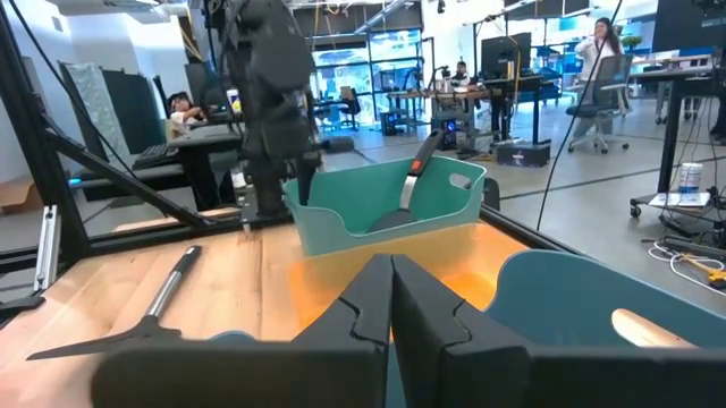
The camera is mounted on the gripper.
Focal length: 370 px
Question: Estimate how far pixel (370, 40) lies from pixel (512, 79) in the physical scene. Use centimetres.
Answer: 226 centimetres

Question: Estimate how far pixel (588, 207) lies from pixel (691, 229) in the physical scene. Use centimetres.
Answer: 65 centimetres

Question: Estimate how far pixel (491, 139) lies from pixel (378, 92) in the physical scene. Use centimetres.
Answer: 183 centimetres

